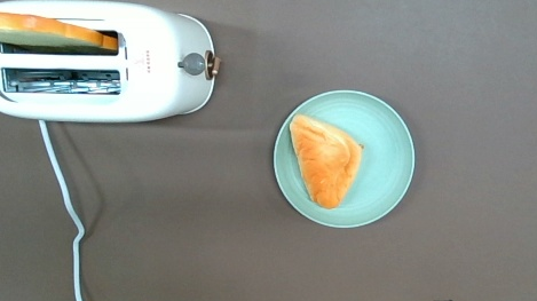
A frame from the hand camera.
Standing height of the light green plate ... 1.5 cm
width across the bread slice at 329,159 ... 9.3 cm
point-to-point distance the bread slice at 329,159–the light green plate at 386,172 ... 9.4 cm
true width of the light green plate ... 19.9 cm
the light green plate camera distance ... 64.2 cm
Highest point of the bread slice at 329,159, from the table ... 4.6 cm
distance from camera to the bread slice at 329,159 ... 60.1 cm
